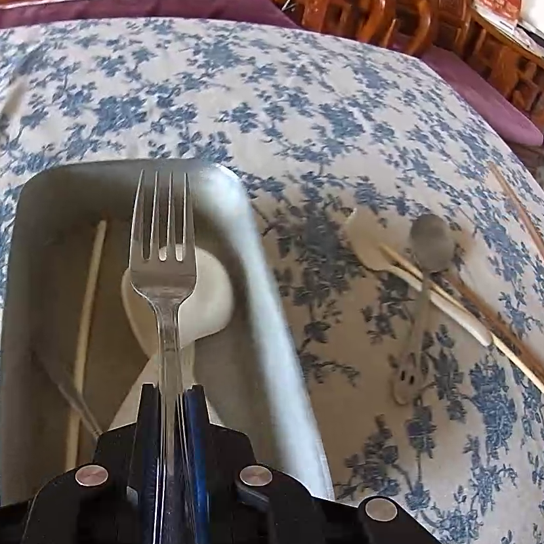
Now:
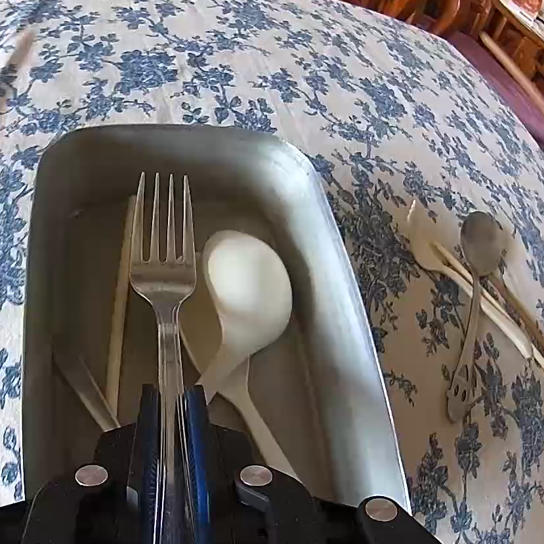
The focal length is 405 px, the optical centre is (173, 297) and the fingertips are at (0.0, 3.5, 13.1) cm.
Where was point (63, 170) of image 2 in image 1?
[39, 203]
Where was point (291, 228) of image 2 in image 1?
[231, 242]
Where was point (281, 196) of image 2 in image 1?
[223, 217]
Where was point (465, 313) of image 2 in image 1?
[414, 307]
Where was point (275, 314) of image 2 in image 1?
[212, 314]
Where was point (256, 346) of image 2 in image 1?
[197, 340]
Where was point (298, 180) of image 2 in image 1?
[236, 204]
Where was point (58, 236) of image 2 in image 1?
[33, 260]
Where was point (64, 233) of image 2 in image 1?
[39, 258]
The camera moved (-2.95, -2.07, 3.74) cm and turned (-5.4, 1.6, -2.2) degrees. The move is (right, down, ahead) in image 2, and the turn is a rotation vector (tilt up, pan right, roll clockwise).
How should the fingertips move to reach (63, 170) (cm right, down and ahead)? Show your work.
Same point in image 1: (39, 203)
Lens distortion: too large to triangulate
Depth ≈ 16.6 cm
Right of the camera ≈ -4.8 cm
Down from the camera ≈ -5.5 cm
Offset = (right, down, depth) − fingertips = (-4.8, -5.5, 16.6) − (0.0, 3.5, 13.1) = (-4.8, -9.0, 3.5) cm
Between the fingers? no
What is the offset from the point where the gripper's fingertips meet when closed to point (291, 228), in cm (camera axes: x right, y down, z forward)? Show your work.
Same point in image 1: (231, 242)
Lens distortion: small
Without the rotation = (231, 242) rotated by (5.4, -1.6, 2.2) degrees = (223, 205)
Shift in x = 223 − 291 = -68 px
Pixels from centre = 223 − 173 = 50 px
Depth = (focal length × move right − pixels from centre × move ahead) / shift = (405 × (-2.95) − 50 × 3.74) / (-68) = (-1194.75 − 187) / (-68) = -1381.75 / (-68) = 20.3 cm
Right of the camera ≈ 6.2 cm
Down from the camera ≈ -3.6 cm
Offset = (right, down, depth) − fingertips = (6.2, -3.6, 20.3) − (0.0, 3.5, 13.1) = (6.2, -7.1, 7.2) cm
Between the fingers? no
